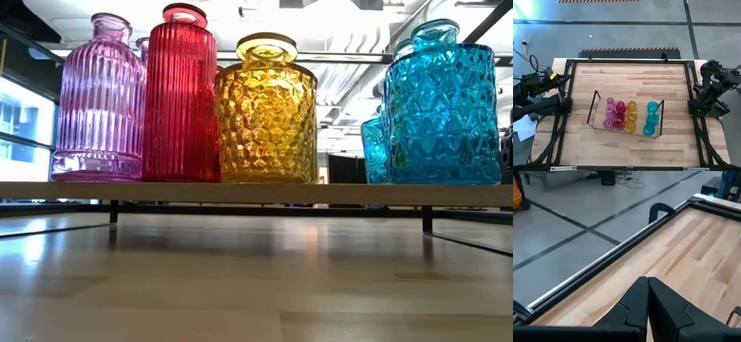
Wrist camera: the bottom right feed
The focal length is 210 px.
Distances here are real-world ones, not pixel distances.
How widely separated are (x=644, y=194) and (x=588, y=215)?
1.114 meters

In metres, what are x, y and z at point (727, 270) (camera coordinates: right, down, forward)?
(0.273, 0.037, 0.554)

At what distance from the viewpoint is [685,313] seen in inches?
2.61

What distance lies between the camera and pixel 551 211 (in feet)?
9.088

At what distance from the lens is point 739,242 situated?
0.663 m

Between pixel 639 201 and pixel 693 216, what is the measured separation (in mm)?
2369

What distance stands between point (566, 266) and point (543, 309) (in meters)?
1.493

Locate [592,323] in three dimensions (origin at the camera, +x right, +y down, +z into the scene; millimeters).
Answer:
(-68, 134, 417)

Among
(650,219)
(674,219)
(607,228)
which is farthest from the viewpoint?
(607,228)

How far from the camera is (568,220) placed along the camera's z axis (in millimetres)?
2565

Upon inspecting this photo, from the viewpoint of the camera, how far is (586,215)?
270.3 centimetres

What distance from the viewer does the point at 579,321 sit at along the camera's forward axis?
42.2 centimetres

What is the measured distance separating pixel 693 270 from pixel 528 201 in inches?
114.47

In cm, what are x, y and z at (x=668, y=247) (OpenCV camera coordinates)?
(12.8, -2.7, 63.2)

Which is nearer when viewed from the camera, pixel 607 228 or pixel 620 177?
pixel 607 228

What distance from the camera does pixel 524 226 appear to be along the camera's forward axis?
245.7 cm

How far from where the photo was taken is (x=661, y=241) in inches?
26.03

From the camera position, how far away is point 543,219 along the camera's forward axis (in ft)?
8.528

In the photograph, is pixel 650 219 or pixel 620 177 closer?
pixel 650 219

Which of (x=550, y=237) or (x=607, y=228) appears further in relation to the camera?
(x=607, y=228)

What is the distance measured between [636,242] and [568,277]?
126.3cm

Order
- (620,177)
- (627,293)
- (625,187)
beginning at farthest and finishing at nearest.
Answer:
(620,177), (625,187), (627,293)

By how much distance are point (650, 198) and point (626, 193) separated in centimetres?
42.8
